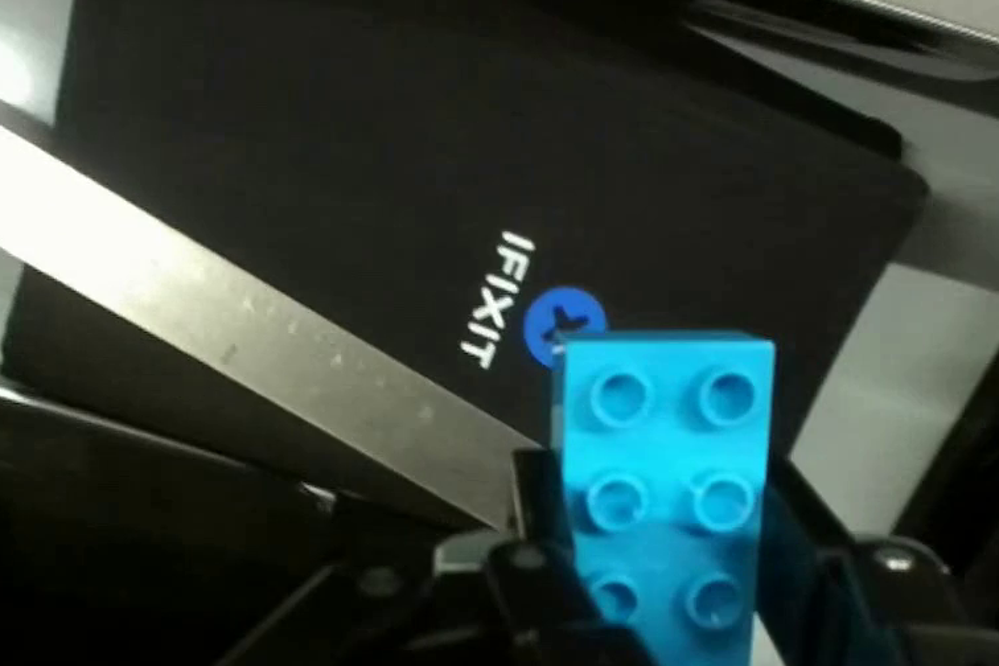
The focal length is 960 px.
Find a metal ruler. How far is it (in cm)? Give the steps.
Position in the image: (227, 325)
Edges: (82, 294), (134, 205)
Span in pixels = √((134 − 82)² + (294 − 205)²) = 103 px
Real span ≈ 2.7 cm
Depth = focal length × real span / span in pixels = 960 × 2.7 / 103 = 25.2 cm
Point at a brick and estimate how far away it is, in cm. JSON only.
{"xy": [670, 431], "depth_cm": 15.3}
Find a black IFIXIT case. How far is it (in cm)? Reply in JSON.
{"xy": [373, 167], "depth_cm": 24.3}
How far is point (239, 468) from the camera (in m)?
0.262
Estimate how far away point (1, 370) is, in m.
0.263
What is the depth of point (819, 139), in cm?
25.0
